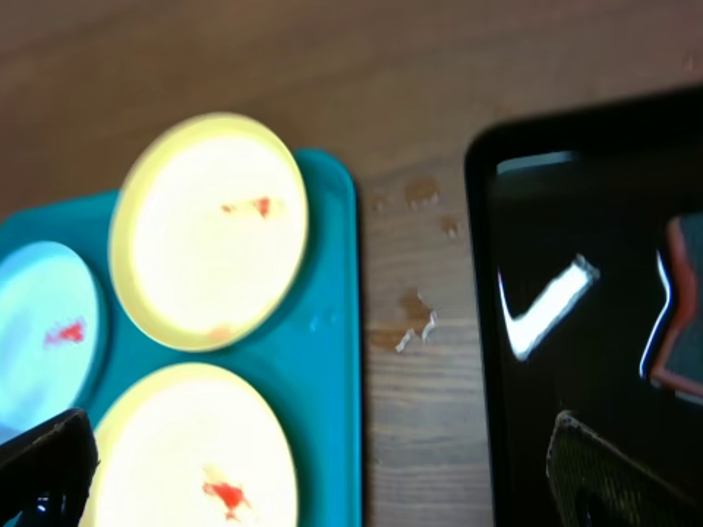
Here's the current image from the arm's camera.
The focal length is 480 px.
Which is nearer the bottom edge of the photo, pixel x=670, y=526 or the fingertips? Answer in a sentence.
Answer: Pixel x=670, y=526 is nearer the bottom of the photo than the fingertips.
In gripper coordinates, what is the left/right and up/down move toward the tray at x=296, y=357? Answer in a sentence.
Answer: Go 0.7 inches left and 5.1 inches down.
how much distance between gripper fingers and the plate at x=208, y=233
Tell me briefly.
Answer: Estimated at 12.1 inches.
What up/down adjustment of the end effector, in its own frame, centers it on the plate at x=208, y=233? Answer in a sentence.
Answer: Move the gripper 2.7 inches down.
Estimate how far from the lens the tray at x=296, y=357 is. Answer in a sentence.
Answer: That's 13.2 inches.
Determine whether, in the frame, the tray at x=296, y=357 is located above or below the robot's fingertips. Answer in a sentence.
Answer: In the frame, the tray at x=296, y=357 is above the robot's fingertips.
